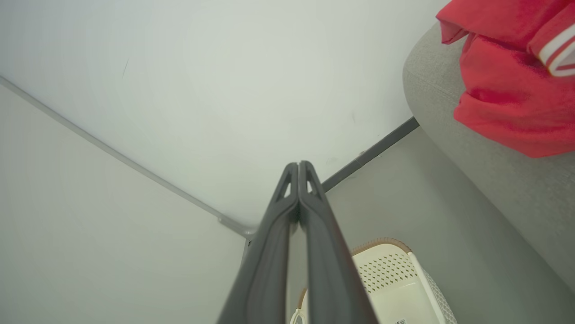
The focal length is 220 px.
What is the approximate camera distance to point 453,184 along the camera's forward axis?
57.4 cm

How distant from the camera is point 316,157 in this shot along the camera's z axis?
0.88m

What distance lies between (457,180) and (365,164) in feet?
1.12

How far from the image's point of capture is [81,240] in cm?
65.6

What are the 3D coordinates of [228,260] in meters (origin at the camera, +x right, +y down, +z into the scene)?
(-0.263, 0.359, 0.984)

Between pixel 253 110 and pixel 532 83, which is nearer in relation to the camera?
pixel 532 83

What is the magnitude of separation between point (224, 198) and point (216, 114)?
1.349ft

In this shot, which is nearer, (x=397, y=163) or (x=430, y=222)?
(x=430, y=222)

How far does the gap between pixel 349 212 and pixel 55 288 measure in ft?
2.89

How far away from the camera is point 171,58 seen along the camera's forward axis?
2.219ft

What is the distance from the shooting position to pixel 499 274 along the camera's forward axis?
1.336 ft

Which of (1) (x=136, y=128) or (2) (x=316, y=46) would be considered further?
(1) (x=136, y=128)

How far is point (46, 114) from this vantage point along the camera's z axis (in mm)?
790

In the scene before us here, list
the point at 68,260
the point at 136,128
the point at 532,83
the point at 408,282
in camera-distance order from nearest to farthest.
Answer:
the point at 532,83
the point at 408,282
the point at 68,260
the point at 136,128

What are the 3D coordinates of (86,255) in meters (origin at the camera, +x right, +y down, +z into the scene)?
(-0.600, 0.227, 0.644)

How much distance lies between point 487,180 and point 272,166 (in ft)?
2.35

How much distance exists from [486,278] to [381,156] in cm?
50.0

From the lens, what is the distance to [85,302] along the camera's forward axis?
0.58 m

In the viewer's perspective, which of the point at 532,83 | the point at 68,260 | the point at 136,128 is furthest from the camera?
the point at 136,128

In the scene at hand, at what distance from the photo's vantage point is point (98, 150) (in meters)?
0.87

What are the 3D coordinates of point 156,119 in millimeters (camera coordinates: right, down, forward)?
(-485, -220, 818)

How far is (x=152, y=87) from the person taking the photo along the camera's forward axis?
738 millimetres

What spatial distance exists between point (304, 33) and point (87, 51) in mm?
666
